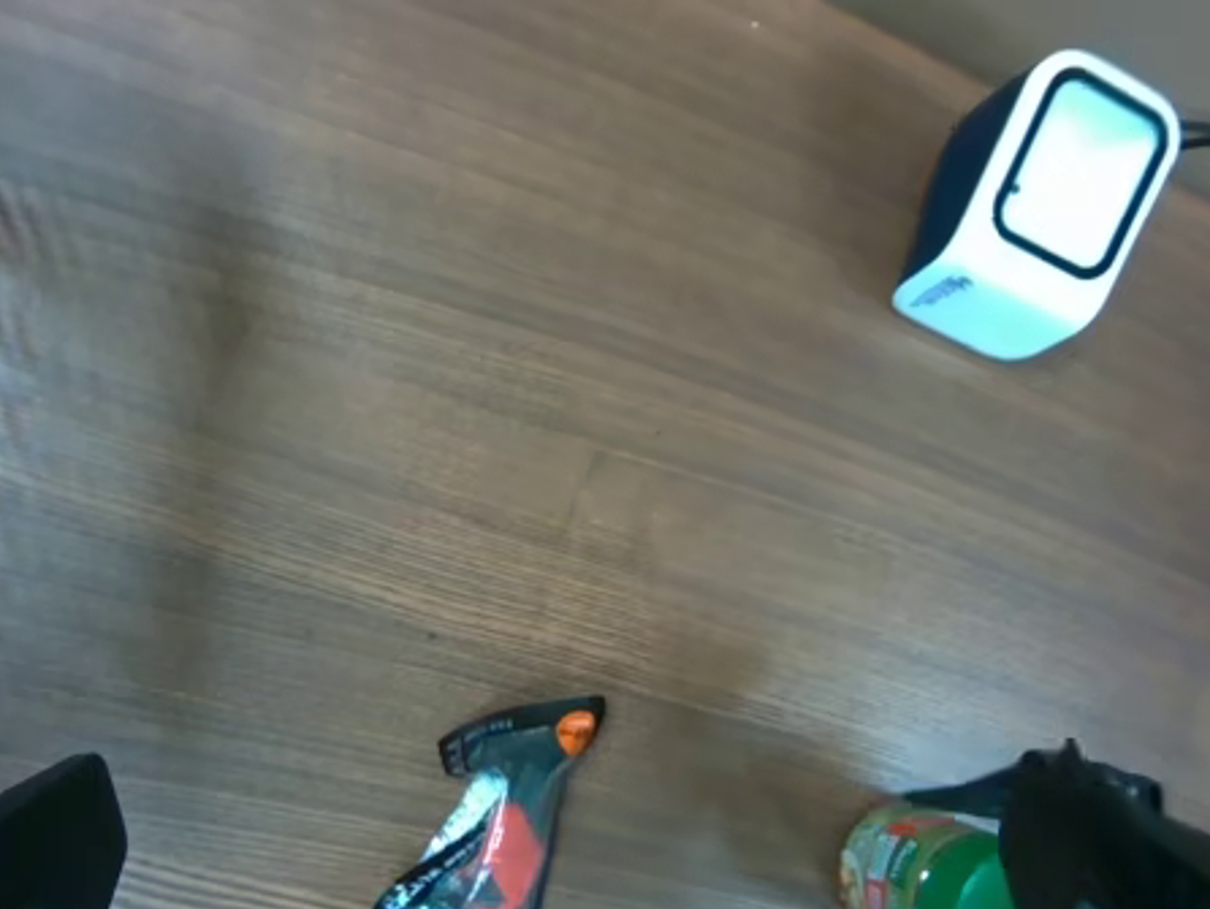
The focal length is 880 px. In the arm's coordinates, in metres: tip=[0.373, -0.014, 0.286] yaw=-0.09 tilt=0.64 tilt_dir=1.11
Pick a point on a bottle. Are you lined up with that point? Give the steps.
Bottle: pixel (931, 875)
Where the gripper would land if it went straight down: (384, 655)
Error right in the picture ~ 0.218 m
Error up in the picture ~ -0.087 m
Picture right, in the arm's axes = (cos(yaw), sin(yaw)) = (cos(-0.09), sin(-0.09)) = (0.996, -0.090)
Picture up, in the arm's axes = (-sin(yaw), cos(yaw)) = (0.090, 0.996)
Move = error right * picture right + error up * picture up = 0.218 * (0.996, -0.090) + (-0.087) * (0.090, 0.996) = (0.209, -0.106) m
Target = tip + move = (0.373, -0.014) + (0.209, -0.106) = (0.582, -0.120) m
Distance to move = sqrt(0.209**2 + (-0.106)**2) = 0.234 m
Lined up (within 0.02 m)? 0.234 >= 0.02, so no
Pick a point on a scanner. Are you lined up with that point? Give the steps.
Scanner: pixel (1040, 202)
Where the gripper would land if it went straight down: (384, 655)
Error right in the picture ~ 0.294 m
Error up in the picture ~ 0.213 m
Picture right, in the arm's axes = (cos(yaw), sin(yaw)) = (cos(-0.09), sin(-0.09)) = (0.996, -0.090)
Picture up, in the arm's axes = (-sin(yaw), cos(yaw)) = (0.090, 0.996)
Move = error right * picture right + error up * picture up = 0.294 * (0.996, -0.090) + 0.213 * (0.090, 0.996) = (0.312, 0.186) m
Target = tip + move = (0.373, -0.014) + (0.312, 0.186) = (0.685, 0.172) m
Distance to move = sqrt(0.312**2 + 0.186**2) = 0.363 m
Lined up (within 0.02 m)? 0.363 >= 0.02, so no
